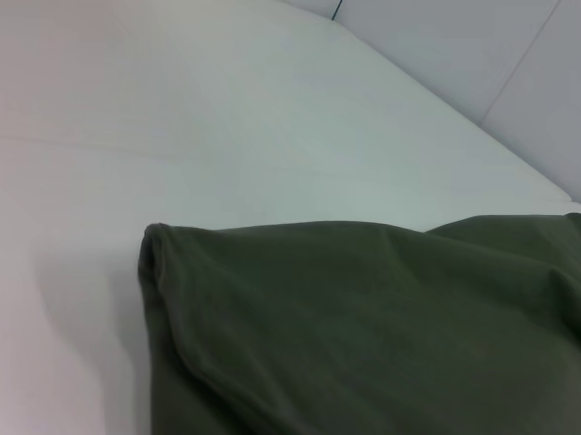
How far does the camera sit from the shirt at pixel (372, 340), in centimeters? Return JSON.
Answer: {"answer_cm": 32}
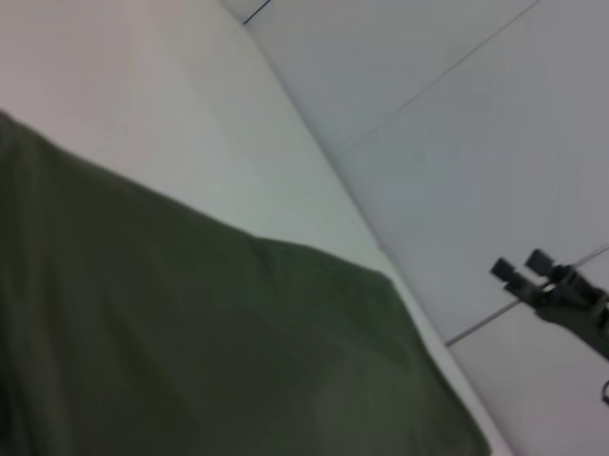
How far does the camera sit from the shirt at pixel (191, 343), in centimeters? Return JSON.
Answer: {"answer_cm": 32}
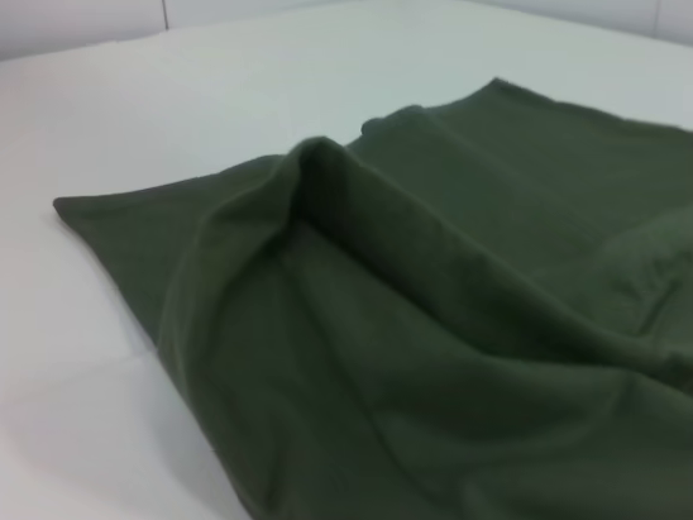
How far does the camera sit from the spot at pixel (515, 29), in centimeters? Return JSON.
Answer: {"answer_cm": 92}
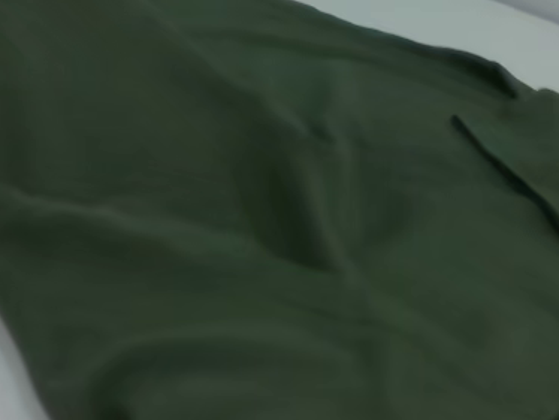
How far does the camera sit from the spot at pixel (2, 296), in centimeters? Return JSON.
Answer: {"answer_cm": 30}
